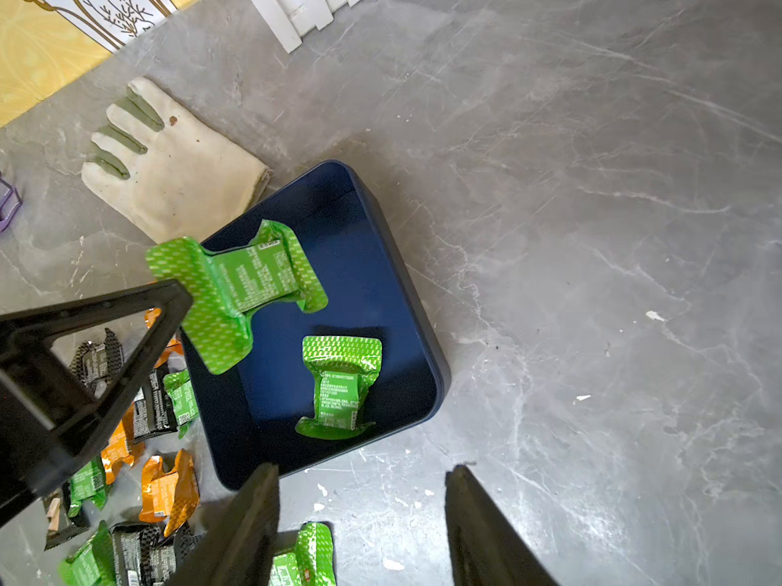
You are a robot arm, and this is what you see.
How far should I advance the hand so its fingertips are level with the green packet seen at x=341, y=359? Report lengths in cm. No need to be exact. Just the number. 17
How far should I advance the hand so its fingertips are level with the orange packet seen at x=168, y=489? Report lengths in cm. No need to be exact. Just the number. 14
Give me the in-plane correction for aiming the gripper at the orange packet seen at x=168, y=489. Report lengths in cm. No need to be exact. Just the number. Positive means left and up. +18, -21
